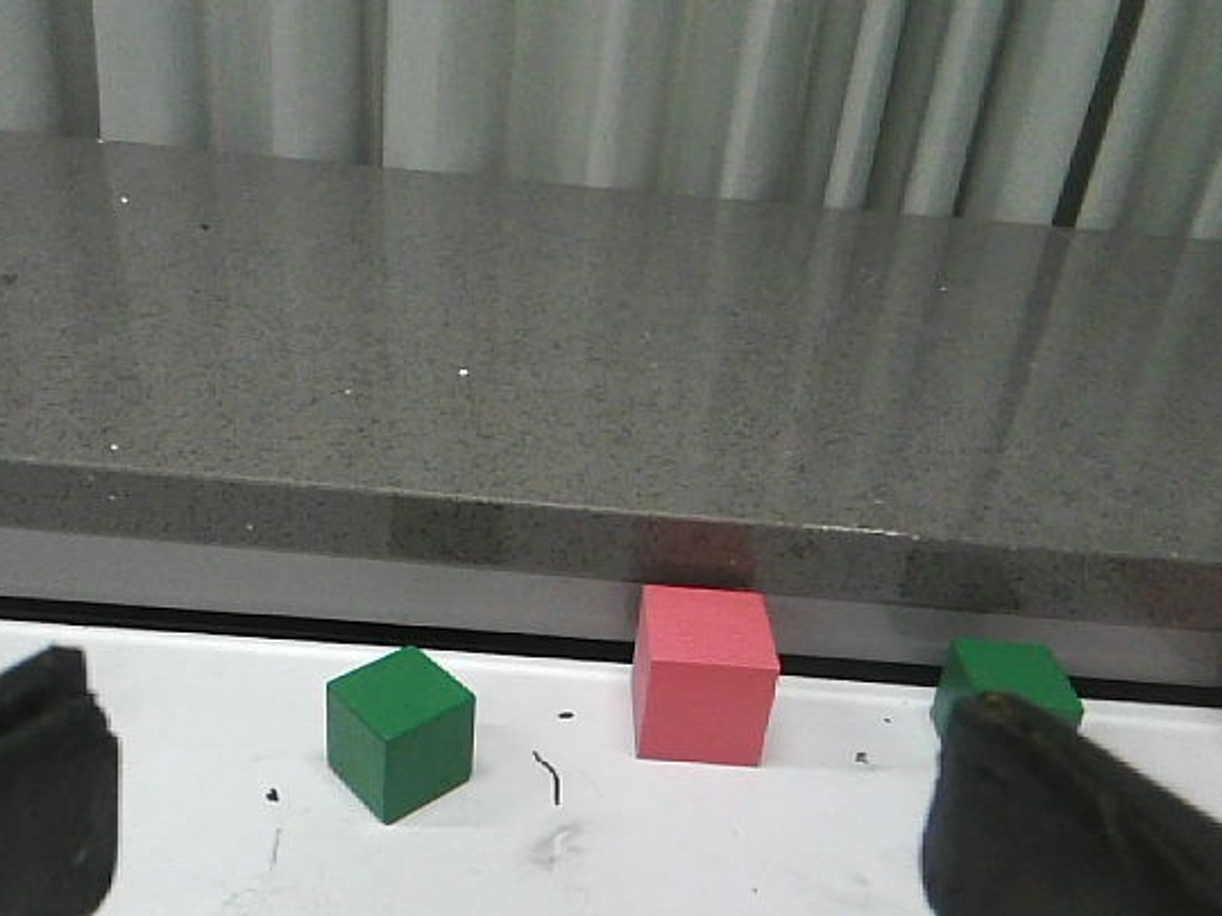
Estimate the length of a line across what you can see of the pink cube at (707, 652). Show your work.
Physical span ≈ 8.1 cm
Endpoints: (699, 759), (712, 590)
Span in pixels = √((712 − 699)² + (759 − 590)²) = 169 px
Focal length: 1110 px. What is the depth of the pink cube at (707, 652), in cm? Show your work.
Distance = focal length × physical span ÷ span in pixels = 1110 × 8.1 ÷ 169 = 53.2 cm
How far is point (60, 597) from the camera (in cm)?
58.4
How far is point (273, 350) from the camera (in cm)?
67.7
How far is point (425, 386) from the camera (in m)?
0.650
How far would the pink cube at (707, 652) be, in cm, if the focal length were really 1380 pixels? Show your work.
Distance = focal length × physical span ÷ span in pixels = 1380 × 8.1 ÷ 169 = 66.1 cm
